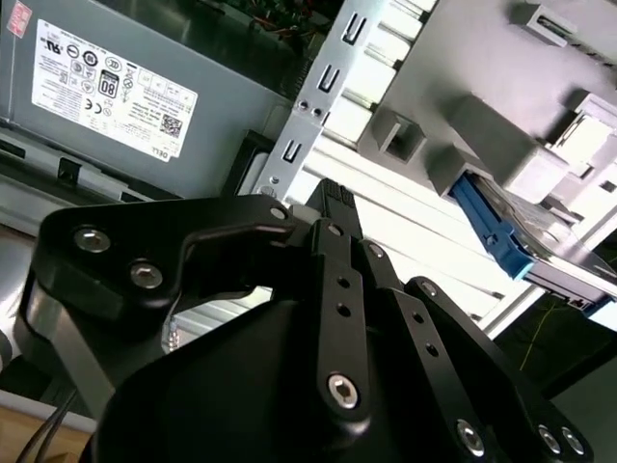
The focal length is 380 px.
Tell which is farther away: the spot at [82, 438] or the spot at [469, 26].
the spot at [82, 438]
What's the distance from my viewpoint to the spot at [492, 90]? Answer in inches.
12.8 inches
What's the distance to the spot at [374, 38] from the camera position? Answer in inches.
12.3 inches
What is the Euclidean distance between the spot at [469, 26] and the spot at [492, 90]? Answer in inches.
2.2 inches
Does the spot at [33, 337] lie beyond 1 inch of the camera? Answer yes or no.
yes
